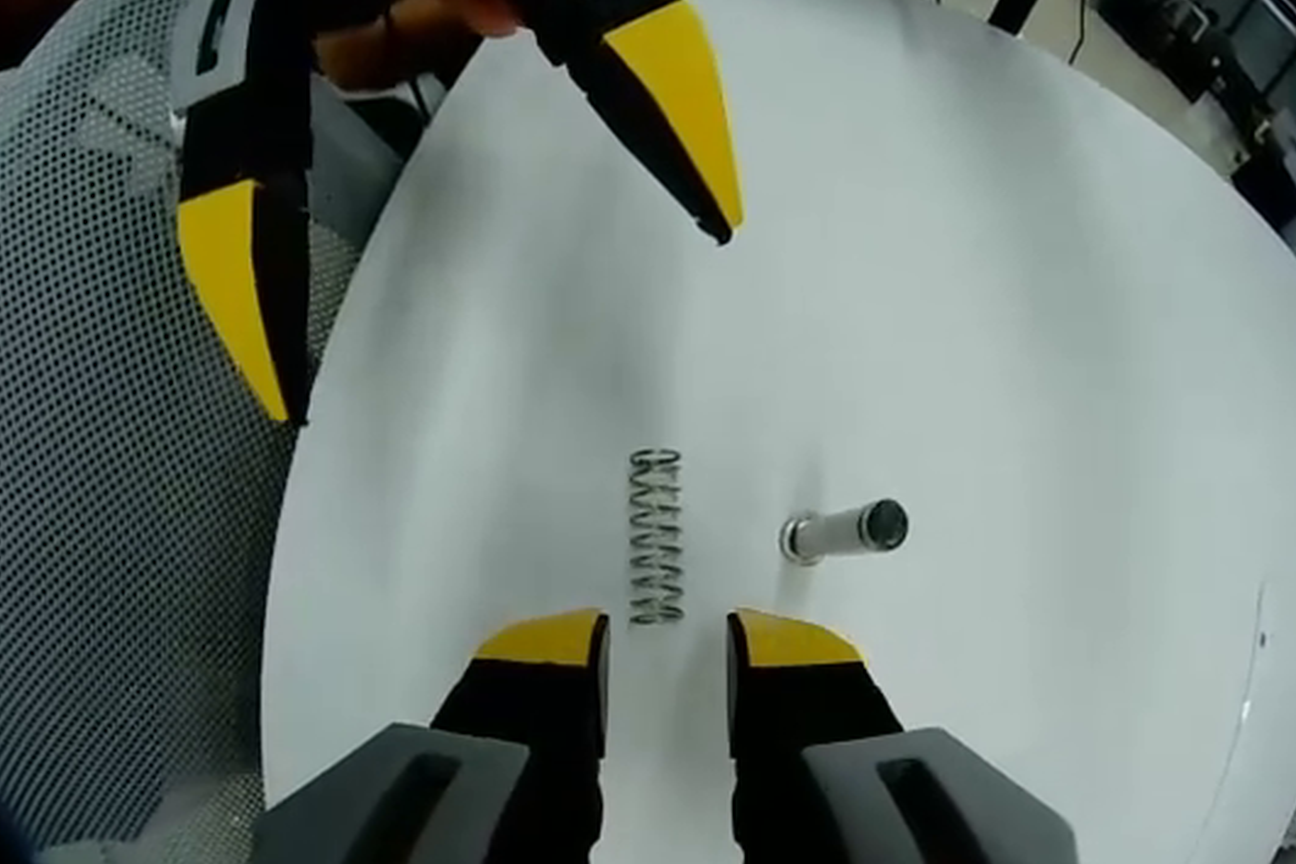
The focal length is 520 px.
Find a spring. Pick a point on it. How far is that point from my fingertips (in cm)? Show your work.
Where the fingertips would meet: at (664, 631), depth ≈ 12.5 cm
Spring: at (655, 467), depth ≈ 15.7 cm
Forward = object depth − fingertip depth = 15.7 − 12.5 = 3.2 cm
Right of the fingertips ≈ -0.2 cm
Down from the fingertips ≈ -4.0 cm
Straight-line distance = √(forward² + right² + down²) = √(3.2² + (-0.2)² + (-4.0)²) = 5.1 cm
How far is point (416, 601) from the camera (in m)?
0.141
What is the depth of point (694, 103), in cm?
9.4
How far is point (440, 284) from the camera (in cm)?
17.8
